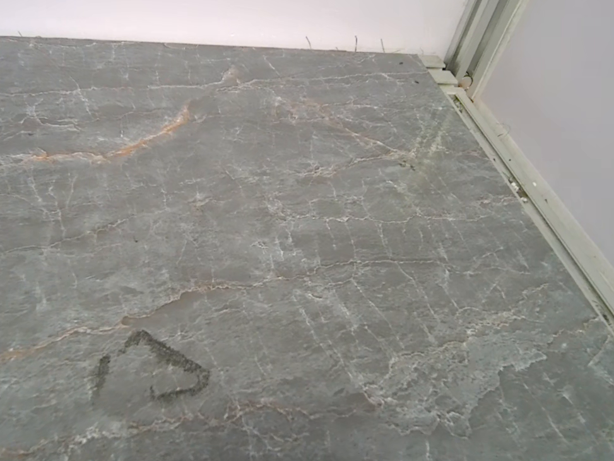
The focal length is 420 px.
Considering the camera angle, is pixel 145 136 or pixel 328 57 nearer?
pixel 145 136

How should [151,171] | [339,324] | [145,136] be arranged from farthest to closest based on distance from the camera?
[145,136], [151,171], [339,324]

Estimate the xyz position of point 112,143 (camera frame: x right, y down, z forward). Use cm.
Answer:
(-12.9, -5.4, 26.7)

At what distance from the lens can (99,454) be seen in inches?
5.77

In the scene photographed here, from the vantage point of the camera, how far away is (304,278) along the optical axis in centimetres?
22.3

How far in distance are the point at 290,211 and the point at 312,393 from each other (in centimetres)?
10.6

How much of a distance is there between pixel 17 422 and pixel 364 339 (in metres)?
0.153

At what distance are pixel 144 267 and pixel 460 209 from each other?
19.6 cm

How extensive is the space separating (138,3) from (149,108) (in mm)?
130

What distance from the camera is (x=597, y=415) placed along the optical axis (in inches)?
8.08

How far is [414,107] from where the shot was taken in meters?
0.362

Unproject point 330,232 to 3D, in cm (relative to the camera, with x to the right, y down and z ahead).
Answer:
(1.2, 0.2, 25.0)

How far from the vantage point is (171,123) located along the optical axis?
29.3 centimetres

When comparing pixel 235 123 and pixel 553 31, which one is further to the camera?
pixel 553 31

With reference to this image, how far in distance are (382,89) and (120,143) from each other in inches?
8.53

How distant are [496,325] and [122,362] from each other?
0.183 metres

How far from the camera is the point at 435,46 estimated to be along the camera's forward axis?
0.470 metres

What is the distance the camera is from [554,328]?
23.4cm

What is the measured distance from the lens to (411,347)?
0.682 feet

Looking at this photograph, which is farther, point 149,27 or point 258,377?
point 149,27

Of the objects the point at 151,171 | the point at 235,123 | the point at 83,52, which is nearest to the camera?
the point at 151,171

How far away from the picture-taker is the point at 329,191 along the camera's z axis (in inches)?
10.76

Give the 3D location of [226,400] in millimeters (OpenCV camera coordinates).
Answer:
(-34, 67, 171)
